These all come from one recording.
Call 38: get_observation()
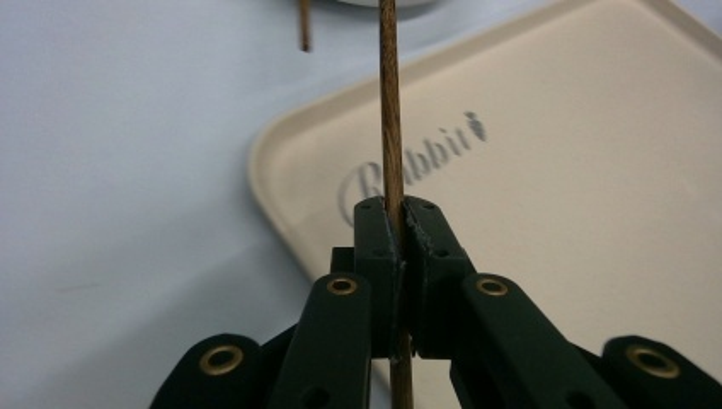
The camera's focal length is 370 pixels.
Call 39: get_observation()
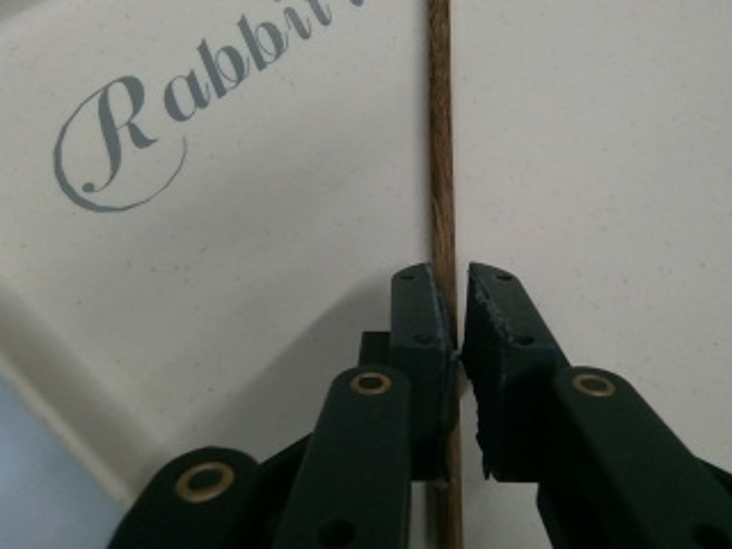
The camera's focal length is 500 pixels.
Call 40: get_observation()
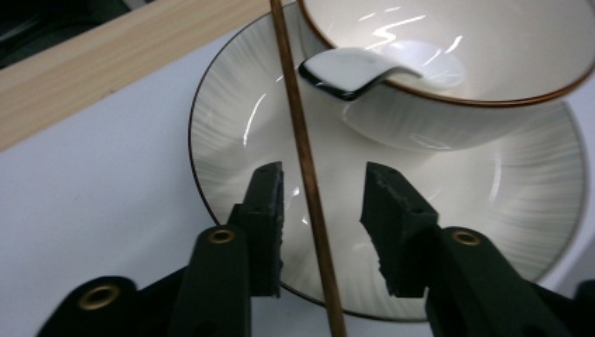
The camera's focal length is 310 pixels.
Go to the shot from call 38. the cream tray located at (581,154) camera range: 0.22 m.
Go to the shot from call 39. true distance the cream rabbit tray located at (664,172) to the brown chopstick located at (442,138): 0.07 m.
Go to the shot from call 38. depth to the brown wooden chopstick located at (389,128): 0.11 m.
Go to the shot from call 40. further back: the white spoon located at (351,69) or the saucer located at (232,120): The saucer.
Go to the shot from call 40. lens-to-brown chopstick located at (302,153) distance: 0.16 m.
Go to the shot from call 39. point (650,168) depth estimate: 0.14 m.
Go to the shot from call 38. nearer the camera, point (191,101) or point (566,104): Point (191,101).
